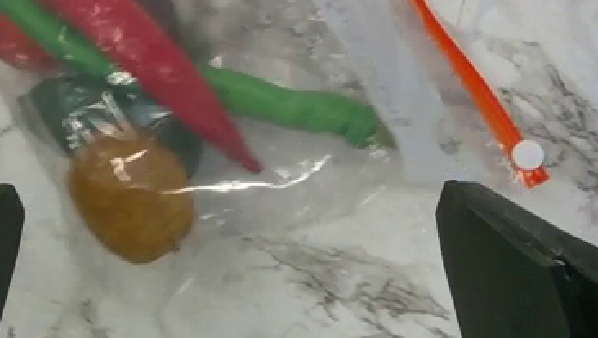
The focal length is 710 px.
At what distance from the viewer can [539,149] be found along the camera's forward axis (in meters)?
0.411

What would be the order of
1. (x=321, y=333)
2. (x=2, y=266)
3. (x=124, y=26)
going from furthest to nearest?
(x=321, y=333) → (x=124, y=26) → (x=2, y=266)

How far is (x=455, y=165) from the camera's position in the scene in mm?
413

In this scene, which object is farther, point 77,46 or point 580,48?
point 580,48

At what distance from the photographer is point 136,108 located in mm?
358

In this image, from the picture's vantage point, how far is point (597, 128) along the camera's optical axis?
41.3cm

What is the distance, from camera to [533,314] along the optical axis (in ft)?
0.347

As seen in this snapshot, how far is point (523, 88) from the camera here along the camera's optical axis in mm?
415

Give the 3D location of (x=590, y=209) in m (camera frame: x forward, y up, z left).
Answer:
(0.410, -0.022, -0.164)

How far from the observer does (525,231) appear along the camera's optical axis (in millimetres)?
116

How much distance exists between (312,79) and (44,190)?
17.1 centimetres

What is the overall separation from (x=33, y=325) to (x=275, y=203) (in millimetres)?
156

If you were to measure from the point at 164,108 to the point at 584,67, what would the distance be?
0.243m

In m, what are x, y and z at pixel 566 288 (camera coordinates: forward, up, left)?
(0.095, -0.015, -0.034)

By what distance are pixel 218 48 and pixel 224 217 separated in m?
0.101

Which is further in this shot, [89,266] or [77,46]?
[89,266]

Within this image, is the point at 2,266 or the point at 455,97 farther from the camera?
the point at 455,97

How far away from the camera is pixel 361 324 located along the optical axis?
0.407 meters

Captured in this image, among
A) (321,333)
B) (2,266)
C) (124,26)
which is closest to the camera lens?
(2,266)

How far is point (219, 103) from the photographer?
379 mm

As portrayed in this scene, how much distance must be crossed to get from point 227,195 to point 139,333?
0.093 m

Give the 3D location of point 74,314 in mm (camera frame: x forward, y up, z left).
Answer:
(409, -83, 130)

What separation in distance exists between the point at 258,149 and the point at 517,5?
174 mm
